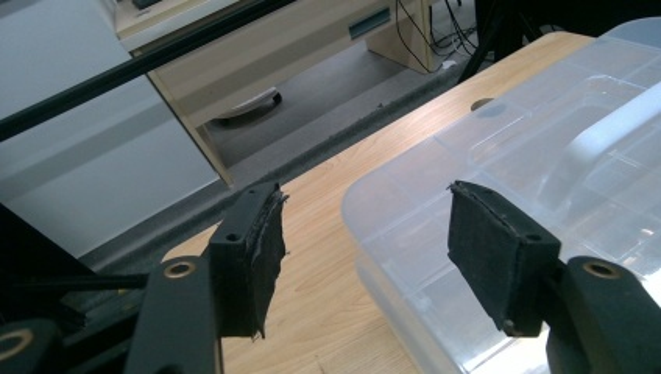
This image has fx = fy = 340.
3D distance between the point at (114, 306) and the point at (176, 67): 91 centimeters
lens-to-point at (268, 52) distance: 136 centimeters
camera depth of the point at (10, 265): 107 centimeters
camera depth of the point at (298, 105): 192 centimeters
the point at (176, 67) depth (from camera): 124 centimeters
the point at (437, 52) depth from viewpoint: 188 centimeters
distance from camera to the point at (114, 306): 125 centimeters
